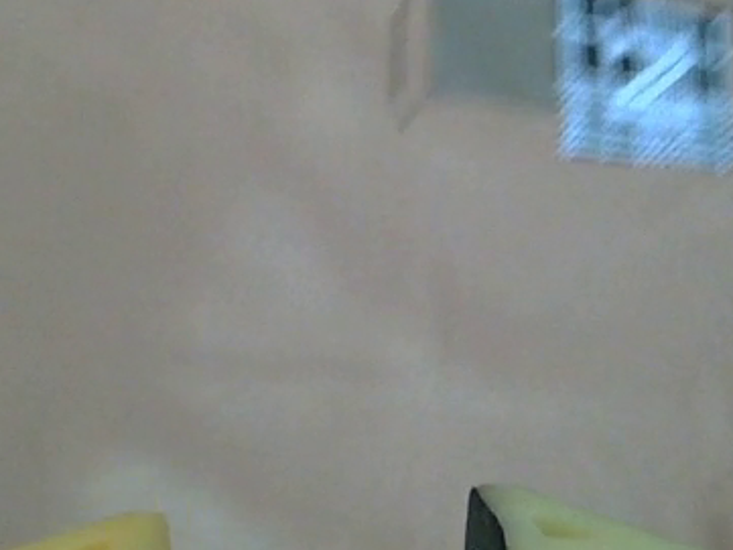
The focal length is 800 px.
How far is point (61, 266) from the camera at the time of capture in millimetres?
178

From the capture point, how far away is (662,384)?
0.258 m

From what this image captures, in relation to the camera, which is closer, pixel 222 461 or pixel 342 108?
pixel 222 461

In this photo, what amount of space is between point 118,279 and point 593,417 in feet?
0.477

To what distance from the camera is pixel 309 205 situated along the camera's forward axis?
0.680 ft

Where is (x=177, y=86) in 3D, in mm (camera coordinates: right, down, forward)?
(-47, -47, 193)

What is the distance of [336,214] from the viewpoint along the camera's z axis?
0.691 feet

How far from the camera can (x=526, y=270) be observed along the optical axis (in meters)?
0.238

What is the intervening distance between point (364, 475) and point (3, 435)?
0.089 meters

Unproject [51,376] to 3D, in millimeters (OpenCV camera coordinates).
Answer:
(-71, 23, 175)

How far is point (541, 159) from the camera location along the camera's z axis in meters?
0.243

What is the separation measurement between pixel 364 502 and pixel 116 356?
0.243 feet

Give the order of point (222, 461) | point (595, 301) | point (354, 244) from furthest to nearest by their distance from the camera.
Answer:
point (595, 301)
point (354, 244)
point (222, 461)

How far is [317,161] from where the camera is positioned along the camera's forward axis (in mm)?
209

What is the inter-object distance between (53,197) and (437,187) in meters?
0.103

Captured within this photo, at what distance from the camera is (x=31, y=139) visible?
176 millimetres

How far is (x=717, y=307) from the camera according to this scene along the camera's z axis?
272mm

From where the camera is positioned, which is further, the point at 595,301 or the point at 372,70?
the point at 595,301

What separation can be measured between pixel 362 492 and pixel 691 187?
0.152m

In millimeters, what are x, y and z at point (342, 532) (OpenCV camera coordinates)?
(-6, 65, 204)

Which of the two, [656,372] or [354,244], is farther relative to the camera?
[656,372]

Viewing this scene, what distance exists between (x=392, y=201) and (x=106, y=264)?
0.259 ft

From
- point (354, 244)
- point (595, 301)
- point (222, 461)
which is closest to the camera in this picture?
point (222, 461)
